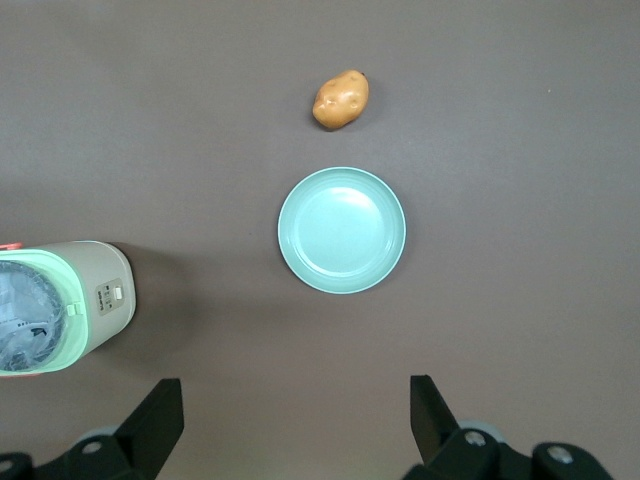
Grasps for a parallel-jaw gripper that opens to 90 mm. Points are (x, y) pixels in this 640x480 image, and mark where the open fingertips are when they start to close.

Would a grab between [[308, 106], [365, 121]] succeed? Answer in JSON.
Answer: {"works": true}

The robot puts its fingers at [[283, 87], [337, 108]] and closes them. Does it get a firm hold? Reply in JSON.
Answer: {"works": false, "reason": "finger_hits_object"}

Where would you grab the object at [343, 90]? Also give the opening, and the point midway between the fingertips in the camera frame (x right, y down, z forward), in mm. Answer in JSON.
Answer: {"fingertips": [[328, 76], [354, 128]], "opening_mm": 86, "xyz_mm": [25, -208, 578]}

